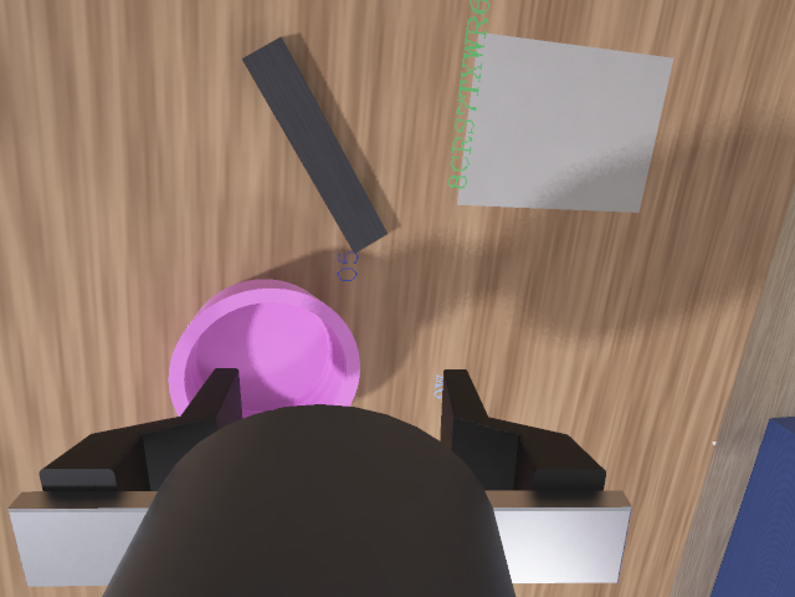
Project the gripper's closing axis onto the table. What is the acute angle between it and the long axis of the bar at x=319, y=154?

61°

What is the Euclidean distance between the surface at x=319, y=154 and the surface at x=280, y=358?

7.0 cm

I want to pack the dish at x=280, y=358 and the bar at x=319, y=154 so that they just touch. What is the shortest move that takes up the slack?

2.0 cm

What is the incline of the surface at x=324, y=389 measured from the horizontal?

79°

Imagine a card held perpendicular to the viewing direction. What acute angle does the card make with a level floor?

26°

